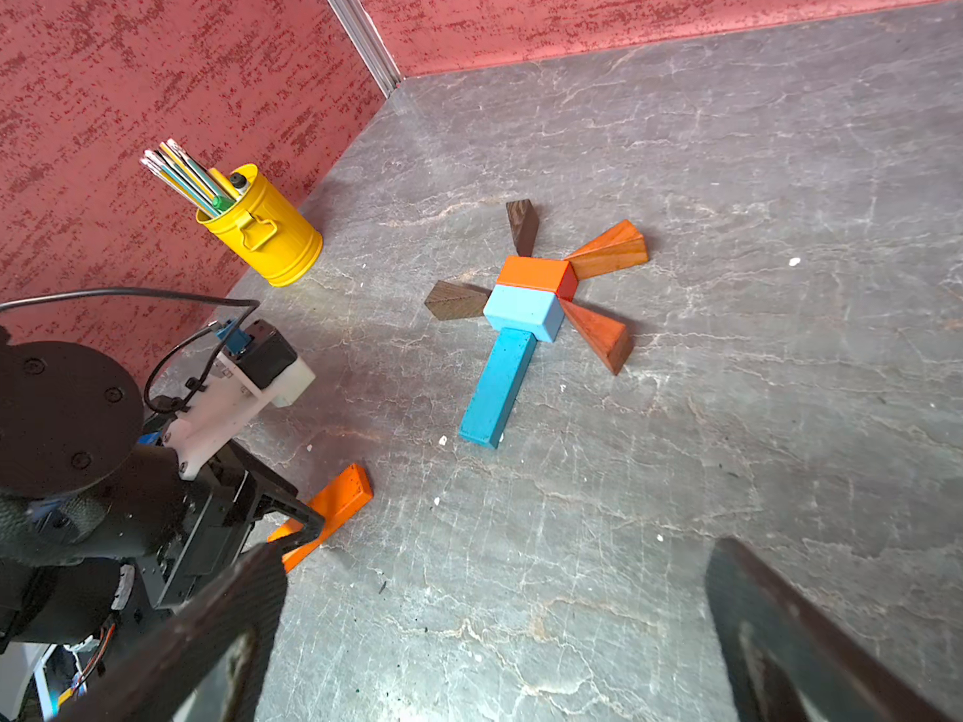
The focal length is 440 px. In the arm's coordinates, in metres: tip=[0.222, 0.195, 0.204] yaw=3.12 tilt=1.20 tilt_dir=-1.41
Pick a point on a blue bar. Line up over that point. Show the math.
Blue bar: at (498, 387)
Spot straight below the gripper: (645, 656)
Gap right in the image ≈ -0.074 m
Gap up in the image ≈ 0.159 m
Image right, in the arm's axes = (cos(yaw), sin(yaw)) = (cos(3.12), sin(3.12)) = (-1.000, 0.022)
Image up, in the arm's axes = (-sin(yaw), cos(yaw)) = (-0.022, -1.000)
Move = gap right * image right + gap up * image up = -0.074 * (-1.000, 0.022) + 0.159 * (-0.022, -1.000) = (0.071, -0.161) m
New position = tip + move = (0.222, 0.195) + (0.071, -0.161) = (0.293, 0.034) m
Length of the move = sqrt(0.071^2 + (-0.161)^2) = 0.176 m
Lined up before the move (within 0.02 m)? 0.176 >= 0.02, so no
